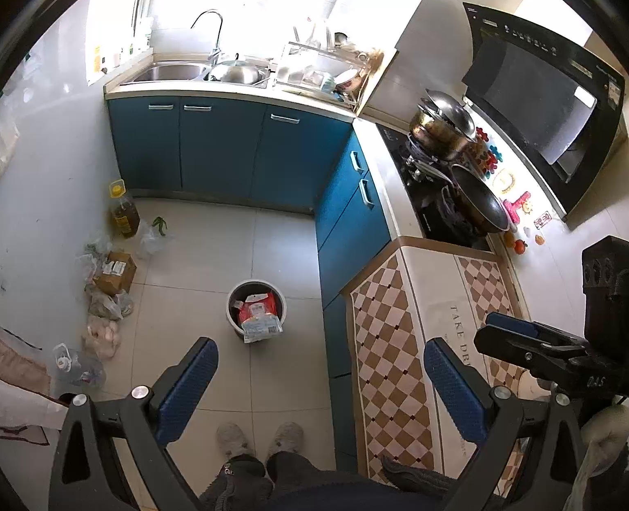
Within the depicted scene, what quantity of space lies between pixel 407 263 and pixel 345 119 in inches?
30.11

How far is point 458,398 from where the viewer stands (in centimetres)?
6.1

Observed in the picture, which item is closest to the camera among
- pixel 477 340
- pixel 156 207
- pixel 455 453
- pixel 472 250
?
pixel 477 340

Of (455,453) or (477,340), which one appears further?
(455,453)

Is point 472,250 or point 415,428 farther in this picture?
point 472,250

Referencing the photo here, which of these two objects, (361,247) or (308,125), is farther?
(308,125)

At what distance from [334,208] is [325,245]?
7.61 inches

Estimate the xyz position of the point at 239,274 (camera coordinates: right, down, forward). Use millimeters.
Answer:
(-389, 98, 1232)

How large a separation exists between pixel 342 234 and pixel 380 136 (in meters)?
0.476

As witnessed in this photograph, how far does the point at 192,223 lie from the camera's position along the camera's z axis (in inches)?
51.01

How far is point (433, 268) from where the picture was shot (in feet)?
2.015

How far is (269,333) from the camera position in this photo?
2.845ft

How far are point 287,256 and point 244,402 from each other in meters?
0.804

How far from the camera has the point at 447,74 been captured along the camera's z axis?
79.8cm

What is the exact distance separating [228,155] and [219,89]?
1.169 feet

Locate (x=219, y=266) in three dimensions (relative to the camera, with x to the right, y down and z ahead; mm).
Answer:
(-499, 53, 1217)

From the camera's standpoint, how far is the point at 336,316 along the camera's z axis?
101.0 centimetres

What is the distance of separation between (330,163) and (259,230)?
55.9cm

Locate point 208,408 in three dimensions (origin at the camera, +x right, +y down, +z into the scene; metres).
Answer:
(-0.458, 0.652, 0.838)

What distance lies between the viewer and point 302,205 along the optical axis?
1.486 metres

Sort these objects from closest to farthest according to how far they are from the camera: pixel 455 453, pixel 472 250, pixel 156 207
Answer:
pixel 455 453 < pixel 472 250 < pixel 156 207

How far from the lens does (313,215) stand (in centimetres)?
157.3

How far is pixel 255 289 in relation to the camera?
3.299ft
